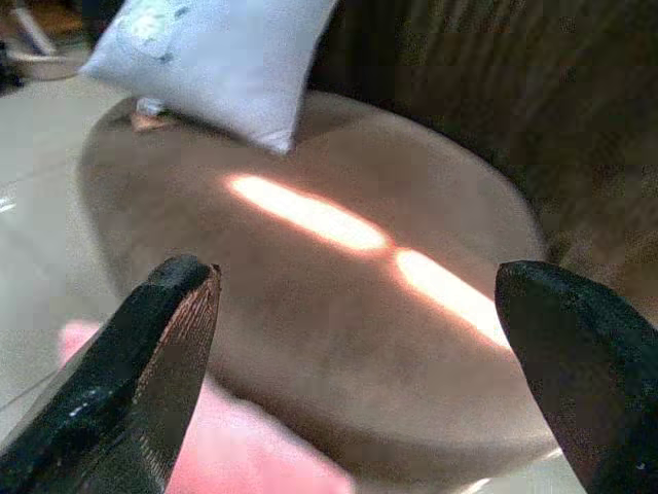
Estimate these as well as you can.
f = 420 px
Operator: Please tell me the depth of the spot at pixel (112, 256) as seen from the camera.
Robot: 44 cm
Operator: In terms of distance from the camera, does the spot at pixel (124, 75) exceed the spot at pixel (329, 436)?
Robot: Yes
Operator: Looking at this photo, what's the depth of the spot at pixel (449, 387)?
Robot: 36 cm
